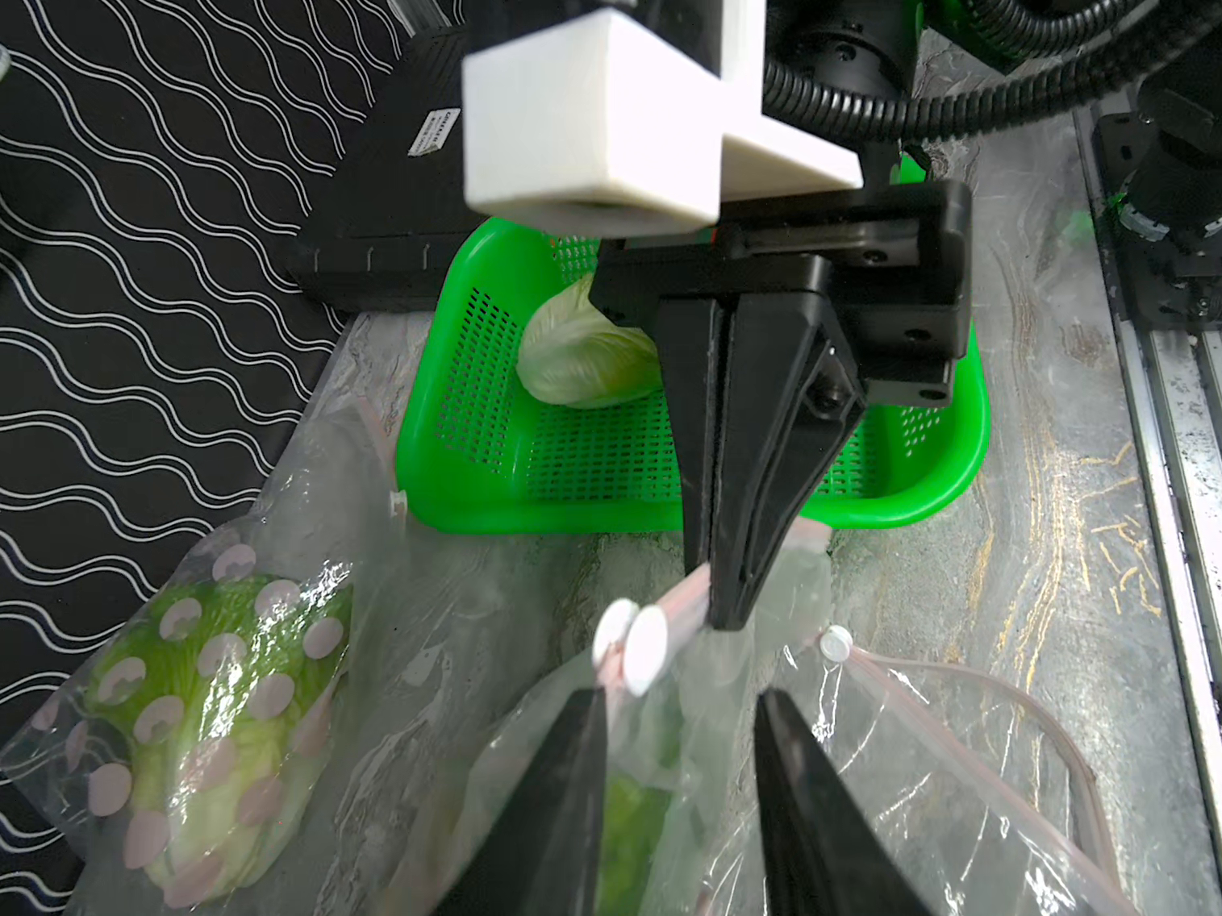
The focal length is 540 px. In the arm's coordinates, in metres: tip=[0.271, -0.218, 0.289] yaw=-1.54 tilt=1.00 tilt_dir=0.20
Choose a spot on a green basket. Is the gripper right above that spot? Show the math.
Green basket: at (510, 464)
Going straight down, the gripper lands at: (802, 730)
Offset right in the image ≈ -0.219 m
Offset up in the image ≈ 0.185 m
Image right, in the arm's axes = (cos(yaw), sin(yaw)) = (cos(-1.54), sin(-1.54)) = (0.031, -1.000)
Image up, in the arm's axes = (-sin(yaw), cos(yaw)) = (1.000, 0.031)
Move = offset right × image right + offset up × image up = -0.219 × (0.031, -1.000) + 0.185 × (1.000, 0.031) = (0.178, 0.225) m
New position = tip + move = (0.271, -0.218) + (0.178, 0.225) = (0.449, 0.007) m
Length of the move = √(0.178² + 0.225²) = 0.287 m
Lined up (within 0.02 m)? 0.287 ≥ 0.02, so no
